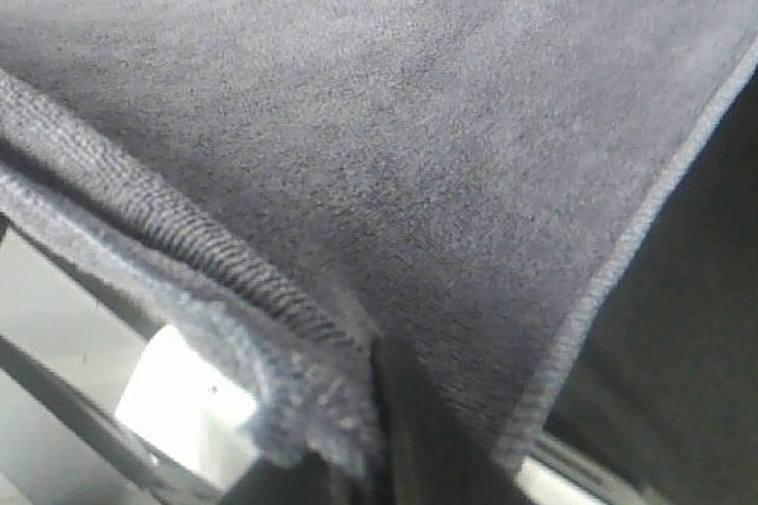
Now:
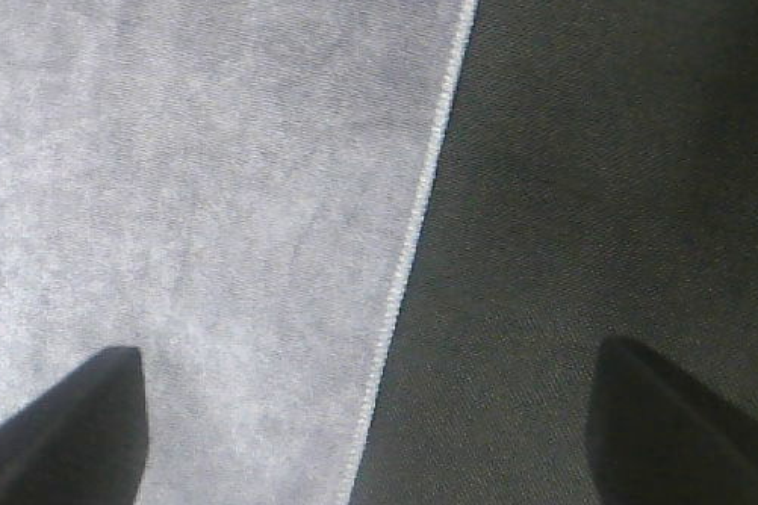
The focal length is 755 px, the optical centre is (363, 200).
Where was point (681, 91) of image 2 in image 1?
out of view
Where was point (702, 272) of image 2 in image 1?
out of view
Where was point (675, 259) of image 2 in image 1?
out of view
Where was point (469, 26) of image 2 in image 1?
out of view
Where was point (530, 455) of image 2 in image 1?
out of view
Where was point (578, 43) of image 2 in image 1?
out of view
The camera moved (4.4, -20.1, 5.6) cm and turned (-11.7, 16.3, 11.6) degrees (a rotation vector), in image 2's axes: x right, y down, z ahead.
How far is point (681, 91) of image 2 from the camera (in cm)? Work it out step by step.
Same point in image 1: out of view, so can't triangulate
Estimated depth ~ 31.4 cm
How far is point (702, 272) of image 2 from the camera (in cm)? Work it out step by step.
Same point in image 1: out of view, so can't triangulate
Estimated depth ~ 32.2 cm
